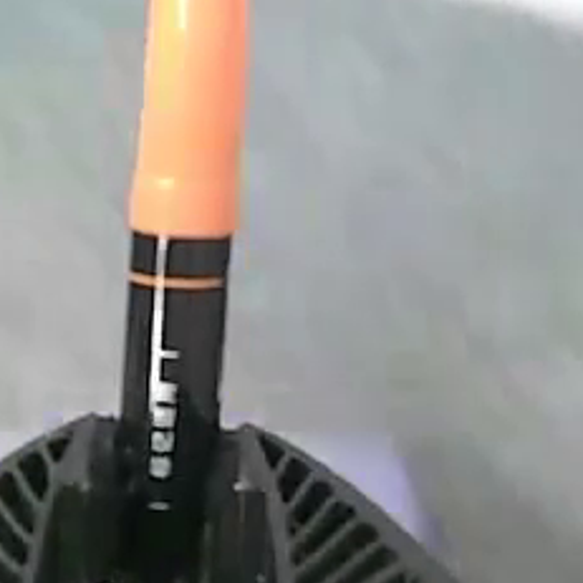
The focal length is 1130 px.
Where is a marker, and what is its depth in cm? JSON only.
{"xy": [182, 170], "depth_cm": 12.9}
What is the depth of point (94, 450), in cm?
12.7
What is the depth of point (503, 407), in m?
0.412
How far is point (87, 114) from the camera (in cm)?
53.0
